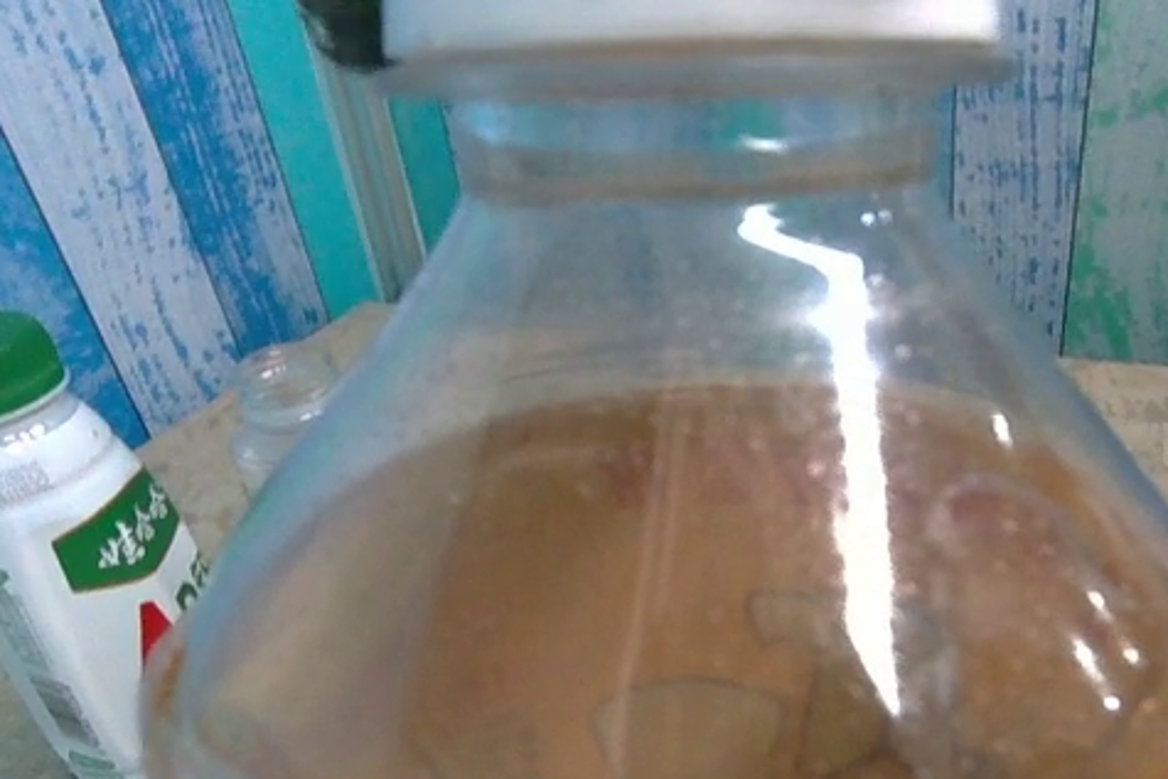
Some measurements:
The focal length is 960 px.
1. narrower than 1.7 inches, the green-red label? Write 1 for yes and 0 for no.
1
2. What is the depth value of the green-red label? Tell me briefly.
About 11.3 inches.
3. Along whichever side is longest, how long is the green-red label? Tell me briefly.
Roughly 1.6 inches.
